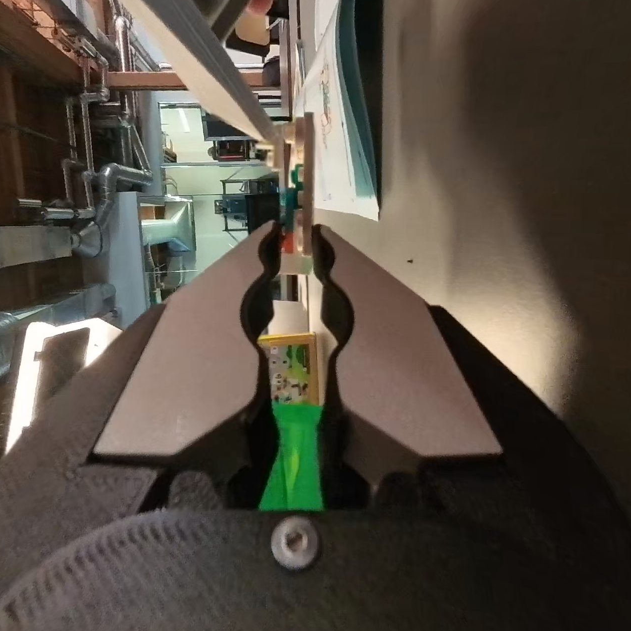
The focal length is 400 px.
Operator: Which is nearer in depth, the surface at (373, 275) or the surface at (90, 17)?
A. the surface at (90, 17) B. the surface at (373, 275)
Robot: B.
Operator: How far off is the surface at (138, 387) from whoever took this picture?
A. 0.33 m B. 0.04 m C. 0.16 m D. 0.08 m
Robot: D.
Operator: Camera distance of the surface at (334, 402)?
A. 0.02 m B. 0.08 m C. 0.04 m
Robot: B.
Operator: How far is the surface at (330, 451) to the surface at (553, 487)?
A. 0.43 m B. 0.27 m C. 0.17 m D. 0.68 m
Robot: B.
